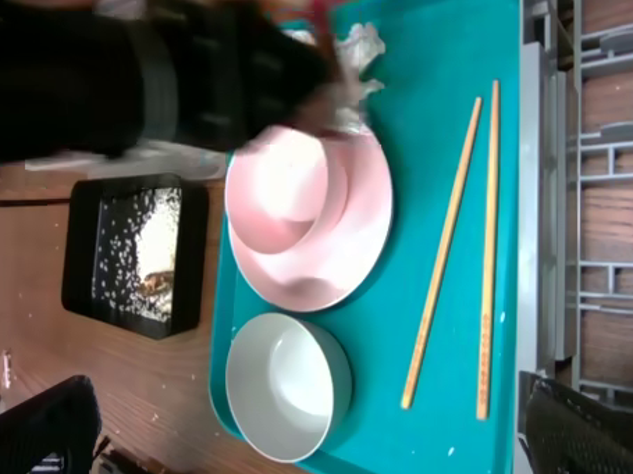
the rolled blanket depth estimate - Not in the image
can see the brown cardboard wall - No
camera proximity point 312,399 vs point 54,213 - Point 312,399
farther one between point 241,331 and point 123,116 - Point 241,331
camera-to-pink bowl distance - 16.8 in
